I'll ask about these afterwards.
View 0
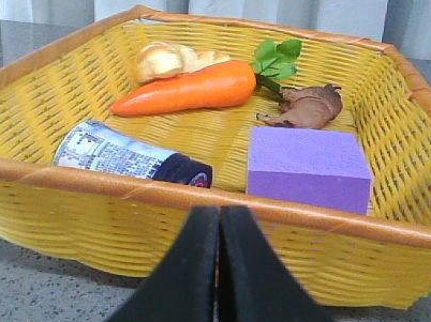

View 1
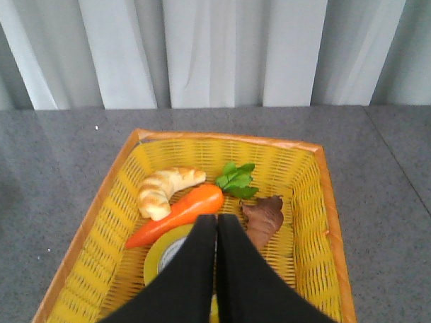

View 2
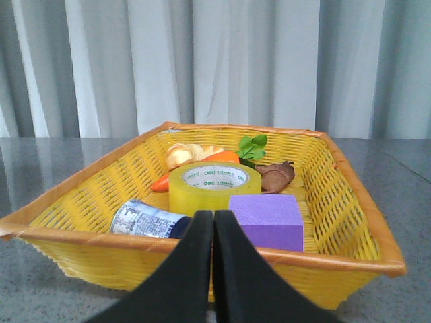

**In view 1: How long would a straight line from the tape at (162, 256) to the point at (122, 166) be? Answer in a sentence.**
I get 15.0 cm.

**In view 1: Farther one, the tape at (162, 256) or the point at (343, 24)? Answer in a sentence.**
The more distant is the point at (343, 24).

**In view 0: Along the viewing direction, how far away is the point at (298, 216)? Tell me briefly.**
About 21.7 cm from the camera.

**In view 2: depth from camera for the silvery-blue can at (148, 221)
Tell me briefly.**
29.0 cm from the camera.

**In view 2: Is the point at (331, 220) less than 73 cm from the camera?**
Yes.

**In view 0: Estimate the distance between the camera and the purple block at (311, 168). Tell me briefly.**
About 26.7 cm.

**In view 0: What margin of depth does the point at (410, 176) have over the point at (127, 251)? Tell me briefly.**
Just about 7.6 cm.

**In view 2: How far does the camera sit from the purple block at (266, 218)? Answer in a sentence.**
The camera is 26.4 cm from the purple block at (266, 218).

